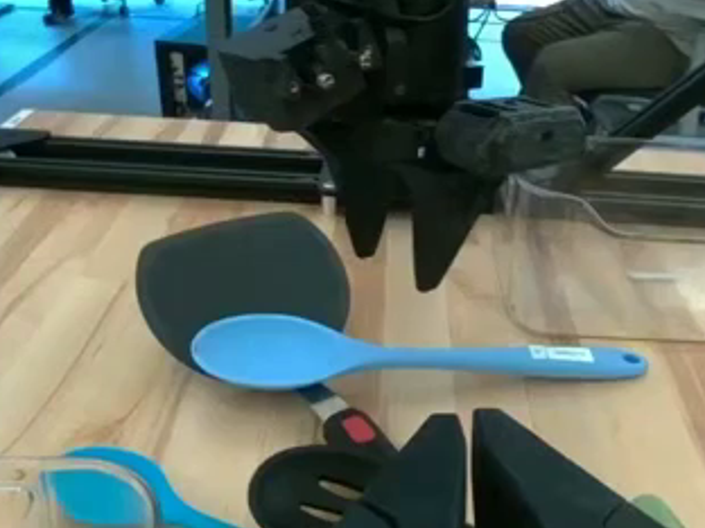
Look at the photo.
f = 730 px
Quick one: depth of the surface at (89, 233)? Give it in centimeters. About 58.8 cm.
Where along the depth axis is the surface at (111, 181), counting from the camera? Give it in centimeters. 65.3 cm from the camera.
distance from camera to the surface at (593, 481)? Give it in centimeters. About 7.7 cm.
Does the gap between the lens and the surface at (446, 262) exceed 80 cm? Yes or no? No
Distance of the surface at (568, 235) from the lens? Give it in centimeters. 46.3 cm.
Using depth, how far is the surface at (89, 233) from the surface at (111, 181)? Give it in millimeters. Somewhere around 80 mm.
